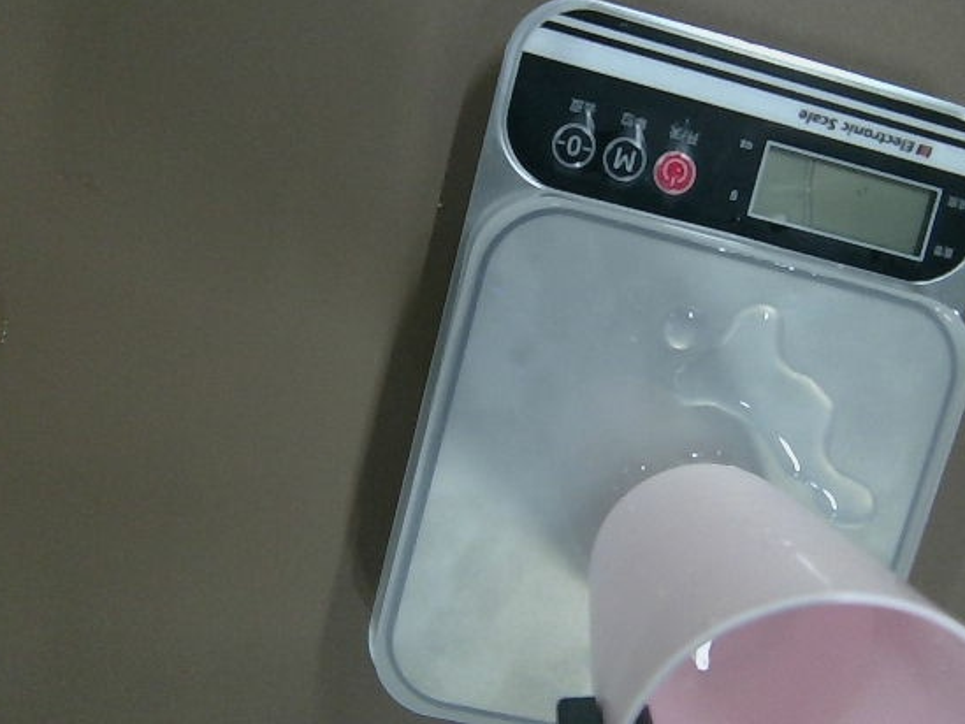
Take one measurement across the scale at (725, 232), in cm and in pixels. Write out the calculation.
Actual span ≈ 14.3 cm
Opposite edges: (441, 340), (944, 459)
Span in the image = √((944 - 441)² + (459 - 340)²) = 517 px
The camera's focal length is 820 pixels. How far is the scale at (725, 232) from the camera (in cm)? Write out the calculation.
Depth = focal length · actual span / span in the image = 820 · 14.3 / 517 = 22.7 cm
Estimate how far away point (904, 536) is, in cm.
23.1
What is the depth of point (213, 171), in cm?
23.3
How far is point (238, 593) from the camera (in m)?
0.25
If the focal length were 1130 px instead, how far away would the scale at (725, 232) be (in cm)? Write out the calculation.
Depth = focal length · actual span / span in the image = 1130 · 14.3 / 517 = 31.3 cm
